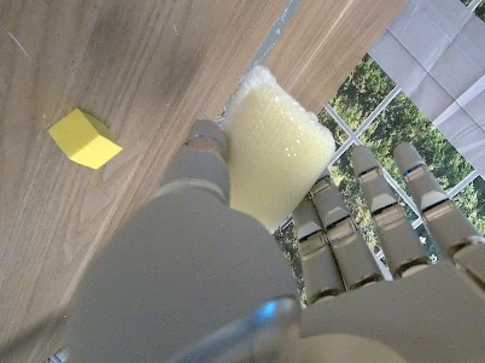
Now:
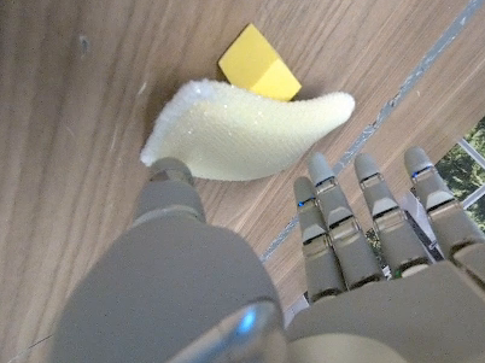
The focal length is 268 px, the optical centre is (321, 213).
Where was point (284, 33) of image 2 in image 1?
[98, 76]
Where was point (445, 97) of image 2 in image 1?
[291, 80]
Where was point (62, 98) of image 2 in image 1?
out of view
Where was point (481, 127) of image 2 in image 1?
[341, 93]
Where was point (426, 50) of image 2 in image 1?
[251, 56]
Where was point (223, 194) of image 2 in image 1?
[85, 192]
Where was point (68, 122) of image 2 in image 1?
out of view
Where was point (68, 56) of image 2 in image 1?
out of view
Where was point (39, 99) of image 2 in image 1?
out of view
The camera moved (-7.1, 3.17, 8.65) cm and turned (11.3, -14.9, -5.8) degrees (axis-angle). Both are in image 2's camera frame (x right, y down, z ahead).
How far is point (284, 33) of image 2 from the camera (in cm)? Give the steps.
Match in image 1: (98, 76)
Lens distortion: small, but non-square pixels can throw off triangulation
Depth ≈ 14.4 cm
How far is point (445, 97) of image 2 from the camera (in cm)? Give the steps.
Match in image 1: (291, 80)
Lens distortion: small, but non-square pixels can throw off triangulation
Depth ≈ 30.9 cm
